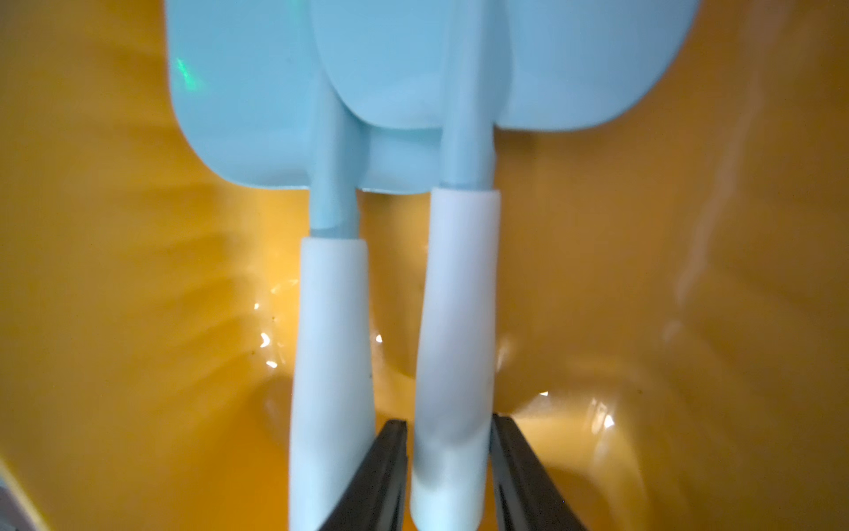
Operator: To aim straight at the yellow bin near x=673, y=352, how far up or down in the gripper's frame should the gripper travel? Answer in millimetres. Answer in JSON. Count down as positive.
Robot: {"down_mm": -33}
Operator: Determine the left-right offset of the yellow bin near x=673, y=352 from the fingertips. Answer in millimetres. Answer in JSON. Positive means right.
Robot: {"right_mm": 63}
